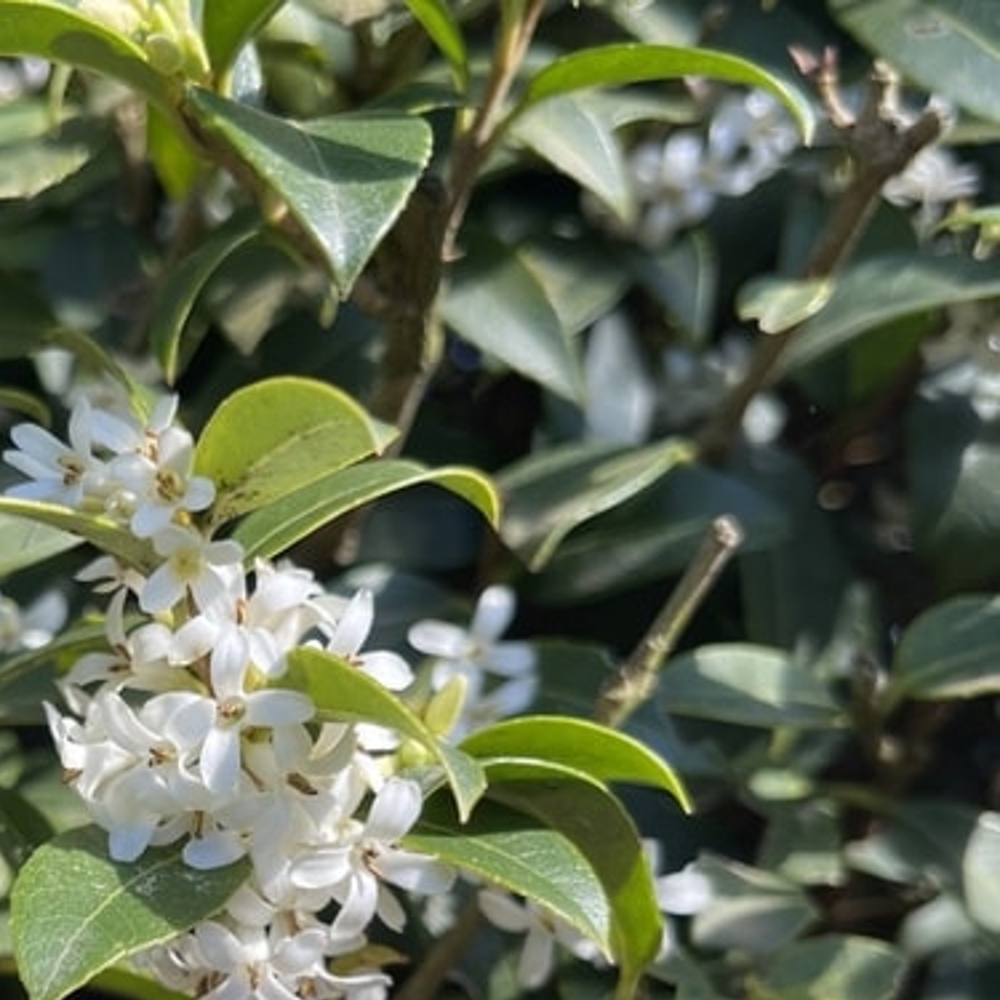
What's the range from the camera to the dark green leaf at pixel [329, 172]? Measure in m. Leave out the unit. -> 0.32
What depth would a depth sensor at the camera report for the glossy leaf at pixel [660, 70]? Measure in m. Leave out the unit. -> 0.34
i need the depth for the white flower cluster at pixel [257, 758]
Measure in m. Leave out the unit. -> 0.30
